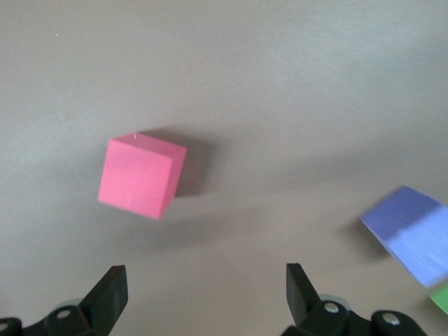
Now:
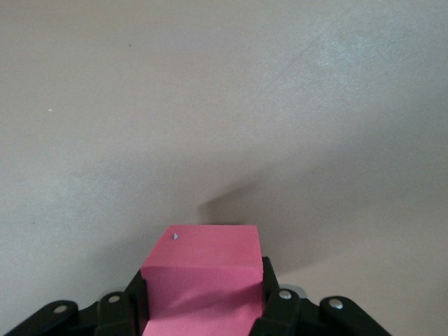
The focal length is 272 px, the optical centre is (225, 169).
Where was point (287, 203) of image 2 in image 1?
[218, 137]
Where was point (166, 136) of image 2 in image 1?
[138, 70]
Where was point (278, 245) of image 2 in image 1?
[207, 166]
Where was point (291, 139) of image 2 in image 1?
[228, 90]
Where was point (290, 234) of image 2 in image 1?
[217, 160]
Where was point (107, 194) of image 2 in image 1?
[90, 106]
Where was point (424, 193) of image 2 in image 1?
[316, 148]
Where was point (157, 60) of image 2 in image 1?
[140, 11]
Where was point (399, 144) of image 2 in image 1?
[304, 109]
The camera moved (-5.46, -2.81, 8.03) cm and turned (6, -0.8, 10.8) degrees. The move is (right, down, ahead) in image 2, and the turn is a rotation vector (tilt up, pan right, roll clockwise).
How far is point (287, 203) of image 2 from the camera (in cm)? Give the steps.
In image 1: (218, 137)
Lens distortion: small
With the camera's turn undone = (218, 137) rotated by (-6, 0.8, -10.8) degrees = (219, 167)
Parallax in x = 219 - 287 = -68 px
Pixels from centre = 219 - 225 = -6 px
Depth = (focal length * move right - pixels from centre * move ahead) / parallax = (272 * (-5.46) - (-6) * 8.03) / (-68) = (-1485.12 - (-48.18)) / (-68) = -1436.94 / (-68) = 21.1 cm
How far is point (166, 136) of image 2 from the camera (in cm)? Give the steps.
In image 1: (138, 70)
Lens distortion: small
With the camera's turn undone = (138, 70) rotated by (-6, 0.8, -10.8) degrees = (131, 118)
Parallax in x = 131 - 166 = -35 px
Pixels from centre = 131 - 225 = -94 px
Depth = (focal length * move right - pixels from centre * move ahead) / parallax = (272 * (-5.46) - (-94) * 8.03) / (-35) = (-1485.12 - (-754.82)) / (-35) = -730.3 / (-35) = 20.9 cm
